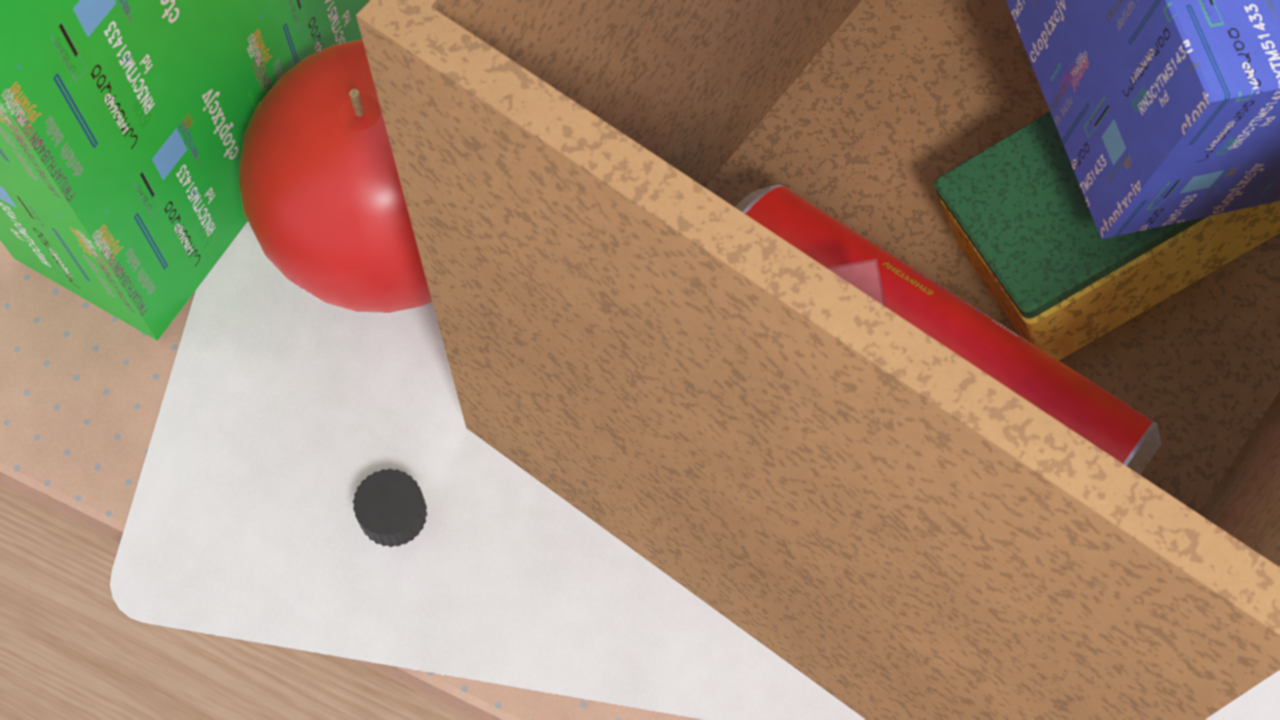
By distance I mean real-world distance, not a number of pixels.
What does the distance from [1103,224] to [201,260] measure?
0.269 metres

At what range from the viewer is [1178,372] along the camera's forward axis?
533mm

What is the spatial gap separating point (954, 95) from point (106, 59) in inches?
10.66

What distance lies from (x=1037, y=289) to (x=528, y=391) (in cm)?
14.9

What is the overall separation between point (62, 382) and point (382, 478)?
0.356ft

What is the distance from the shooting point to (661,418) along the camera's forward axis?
39.9 centimetres

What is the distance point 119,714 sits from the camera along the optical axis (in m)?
1.446

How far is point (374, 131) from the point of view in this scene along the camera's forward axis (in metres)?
0.485

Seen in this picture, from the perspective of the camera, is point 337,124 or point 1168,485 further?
point 1168,485

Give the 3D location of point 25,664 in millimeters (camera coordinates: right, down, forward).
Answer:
(-513, 254, 1462)

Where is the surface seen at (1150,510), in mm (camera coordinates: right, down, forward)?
(84, 25, 289)

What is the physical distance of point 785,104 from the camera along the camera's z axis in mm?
570

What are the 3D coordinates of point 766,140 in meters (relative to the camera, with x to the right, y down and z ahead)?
(0.041, -0.071, 0.565)

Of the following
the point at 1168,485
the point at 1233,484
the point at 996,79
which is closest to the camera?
the point at 1233,484

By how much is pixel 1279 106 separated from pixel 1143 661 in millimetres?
157

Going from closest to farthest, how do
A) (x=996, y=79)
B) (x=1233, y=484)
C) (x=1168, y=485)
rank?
1. (x=1233, y=484)
2. (x=1168, y=485)
3. (x=996, y=79)

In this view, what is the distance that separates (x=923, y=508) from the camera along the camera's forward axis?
0.338m

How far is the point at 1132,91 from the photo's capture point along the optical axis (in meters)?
0.435

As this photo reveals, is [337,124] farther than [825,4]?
No

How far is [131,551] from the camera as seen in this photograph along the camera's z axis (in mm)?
515

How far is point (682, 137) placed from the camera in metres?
0.507

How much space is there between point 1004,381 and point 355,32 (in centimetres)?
23.6
